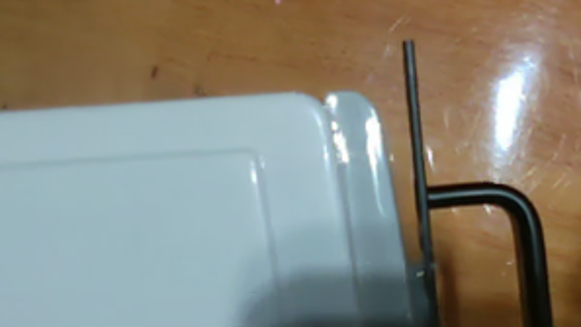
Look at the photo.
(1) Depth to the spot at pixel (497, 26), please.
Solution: 367 mm, roughly.
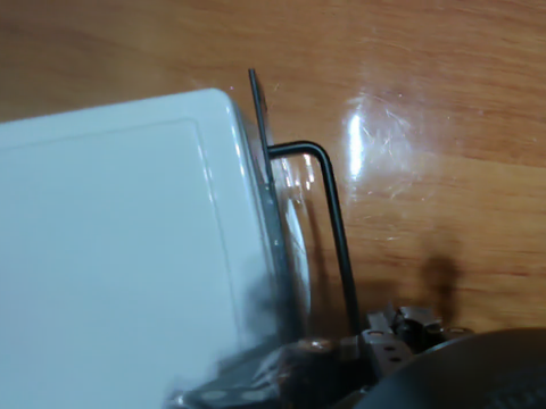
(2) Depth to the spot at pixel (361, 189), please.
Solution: 396 mm, roughly.
